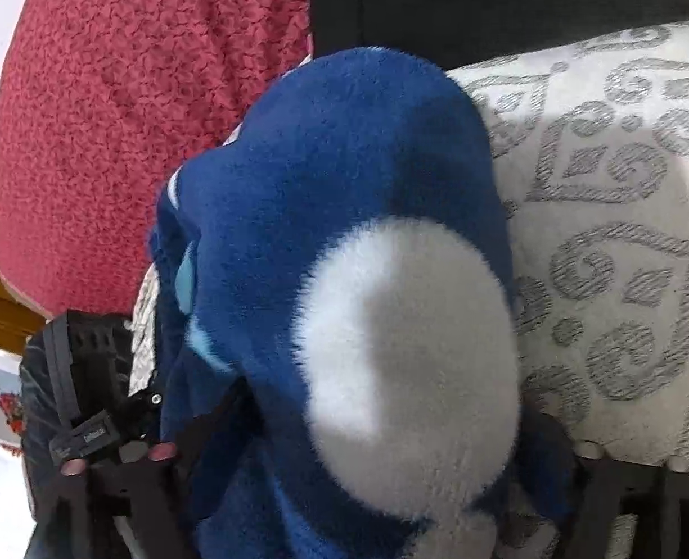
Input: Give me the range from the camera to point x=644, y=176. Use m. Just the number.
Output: 0.090
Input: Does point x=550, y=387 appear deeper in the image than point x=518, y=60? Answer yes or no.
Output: No.
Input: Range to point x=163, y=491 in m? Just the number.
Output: 0.057
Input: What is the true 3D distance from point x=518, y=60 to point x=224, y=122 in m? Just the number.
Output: 0.354
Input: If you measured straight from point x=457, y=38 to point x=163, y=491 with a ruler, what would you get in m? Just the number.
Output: 0.229
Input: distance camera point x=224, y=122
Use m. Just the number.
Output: 0.386
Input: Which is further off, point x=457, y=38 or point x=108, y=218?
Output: point x=108, y=218
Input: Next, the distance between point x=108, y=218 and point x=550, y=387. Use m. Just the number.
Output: 0.575
